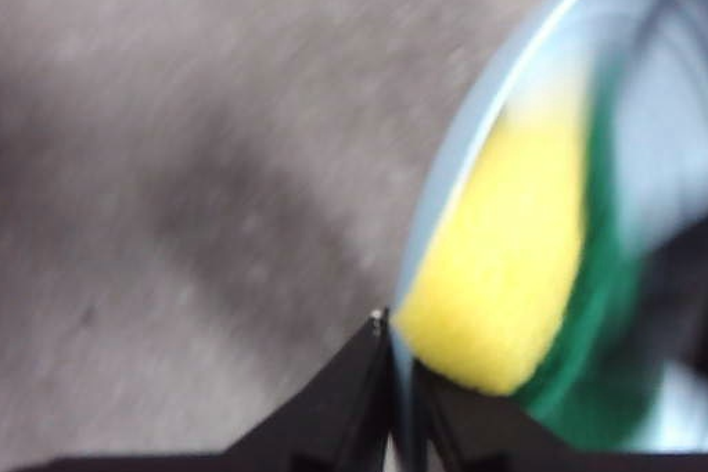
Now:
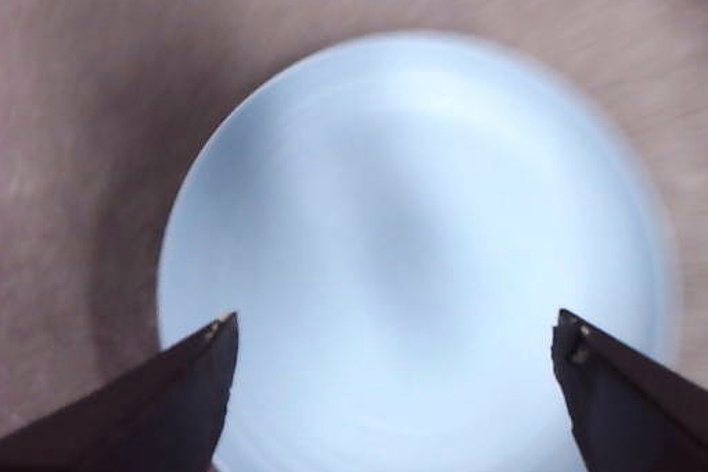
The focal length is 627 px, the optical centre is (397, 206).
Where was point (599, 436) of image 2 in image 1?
on the gripper
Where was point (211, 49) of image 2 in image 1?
out of view
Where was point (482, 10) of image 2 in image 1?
out of view
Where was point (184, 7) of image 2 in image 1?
out of view
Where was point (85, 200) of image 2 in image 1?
out of view
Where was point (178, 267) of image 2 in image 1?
out of view
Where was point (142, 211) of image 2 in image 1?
out of view
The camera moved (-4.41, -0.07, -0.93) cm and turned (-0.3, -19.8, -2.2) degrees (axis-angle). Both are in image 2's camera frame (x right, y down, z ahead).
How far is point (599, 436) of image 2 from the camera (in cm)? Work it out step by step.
Match in image 1: it moves with the camera, so can't triangulate
Depth: about 11.0 cm
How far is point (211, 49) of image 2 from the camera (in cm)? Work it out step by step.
Match in image 1: out of view, so can't triangulate
Depth: about 27.6 cm
